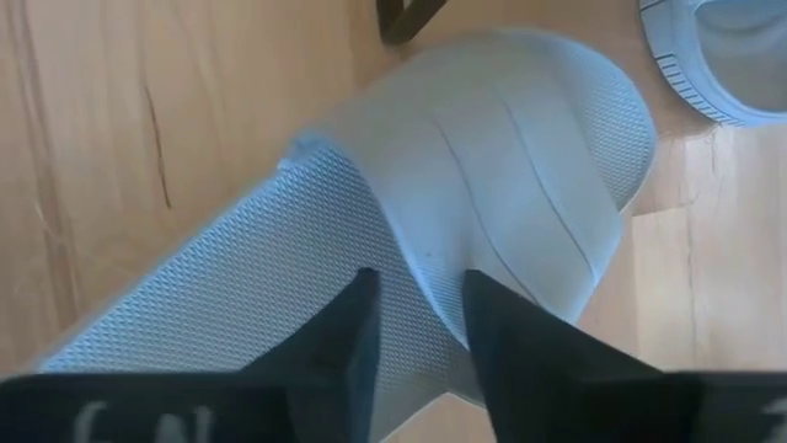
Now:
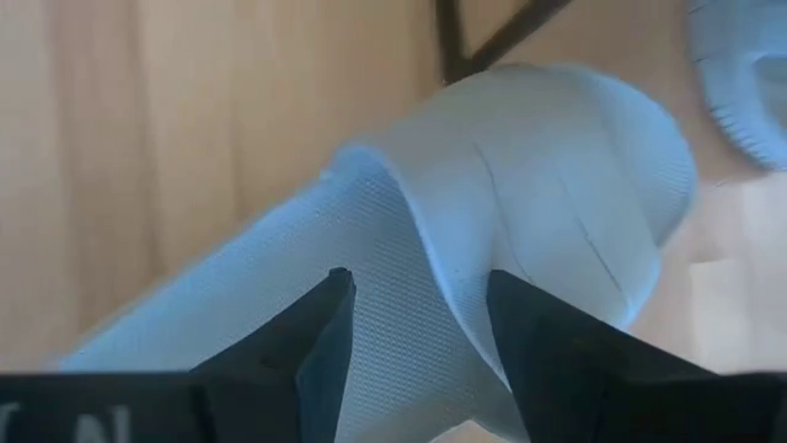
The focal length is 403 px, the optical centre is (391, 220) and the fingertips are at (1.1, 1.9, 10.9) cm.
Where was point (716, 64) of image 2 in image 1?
[662, 12]
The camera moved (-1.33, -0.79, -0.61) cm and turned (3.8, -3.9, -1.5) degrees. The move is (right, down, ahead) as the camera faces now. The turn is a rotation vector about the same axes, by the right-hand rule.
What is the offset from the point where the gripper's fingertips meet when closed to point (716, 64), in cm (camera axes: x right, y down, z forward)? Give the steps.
Match in image 1: (662, 12)
Lens distortion: small
Corrected for the turn = (662, 12) rotated by (-3.8, 3.9, 1.5) degrees = (699, 43)
Shift in y = 43 - 64 = -21 px
Pixels from centre = 43 - 220 = -177 px
Depth = (focal length * move down - pixels from centre * move ahead) / shift = (403 * (-0.79) - (-177) * (-0.61)) / (-21) = (-318.37 - 107.97) / (-21) = -426.34 / (-21) = 20.3 cm
Right of the camera: about 16.6 cm
Down from the camera: about -8.0 cm
Offset = (right, down, depth) - fingertips = (16.6, -8.0, 20.3) - (1.1, 1.9, 10.9) = (15.5, -9.9, 9.4) cm
Between the fingers? no
